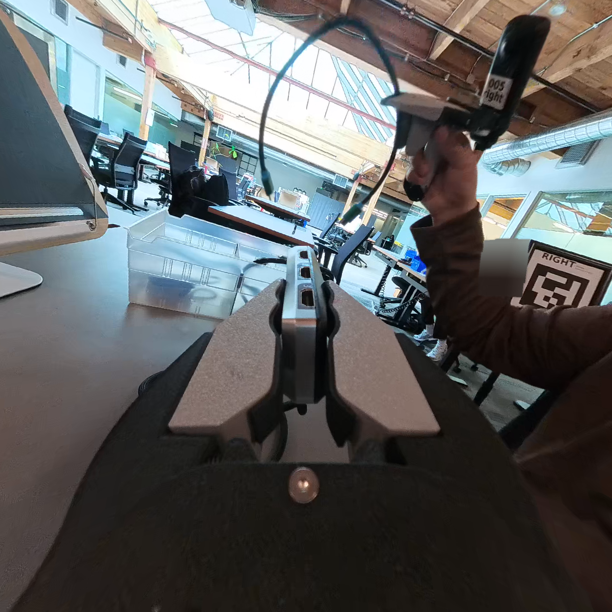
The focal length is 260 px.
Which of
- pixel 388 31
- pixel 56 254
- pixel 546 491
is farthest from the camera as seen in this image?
pixel 388 31

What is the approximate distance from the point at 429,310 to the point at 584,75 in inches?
132.00

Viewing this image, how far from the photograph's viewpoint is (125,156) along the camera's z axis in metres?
3.113

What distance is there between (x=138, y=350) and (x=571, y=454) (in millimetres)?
504

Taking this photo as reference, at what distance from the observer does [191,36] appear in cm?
484.5

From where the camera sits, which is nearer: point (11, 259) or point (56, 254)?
point (11, 259)

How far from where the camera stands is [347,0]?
2.939 m

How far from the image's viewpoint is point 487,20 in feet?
9.445

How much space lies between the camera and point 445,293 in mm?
445

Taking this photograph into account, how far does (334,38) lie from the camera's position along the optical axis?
11.013 ft

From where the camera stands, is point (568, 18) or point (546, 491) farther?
point (568, 18)

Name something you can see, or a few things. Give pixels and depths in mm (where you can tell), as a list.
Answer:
- switch (300, 328): 95 mm
- worktop (76, 331): 266 mm
- hdmi cable (262, 121)

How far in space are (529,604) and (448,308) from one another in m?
0.477

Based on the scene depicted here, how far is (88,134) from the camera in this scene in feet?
6.996

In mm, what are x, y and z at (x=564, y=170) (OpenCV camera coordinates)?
(3792, -1993, 3764)

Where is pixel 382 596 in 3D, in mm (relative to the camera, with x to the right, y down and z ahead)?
(11, 43, 38)

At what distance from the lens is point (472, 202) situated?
364 mm

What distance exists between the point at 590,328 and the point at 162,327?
0.579 meters
